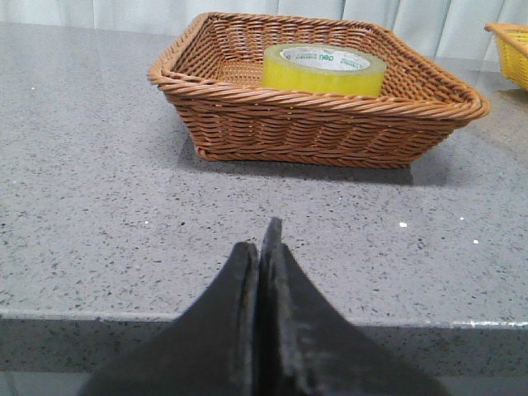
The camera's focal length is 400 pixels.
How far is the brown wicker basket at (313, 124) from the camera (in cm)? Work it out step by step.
Actual span: about 23.1 cm
Edge pixels: (152, 83), (486, 99)
Span in pixels = sqrt((486 - 152)^2 + (99 - 83)^2) = 334 px
Depth = focal length * actual span / span in pixels = 400 * 23.1 / 334 = 27.7 cm
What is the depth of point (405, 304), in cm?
19.9
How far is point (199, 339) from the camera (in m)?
0.067
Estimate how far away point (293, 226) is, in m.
0.248
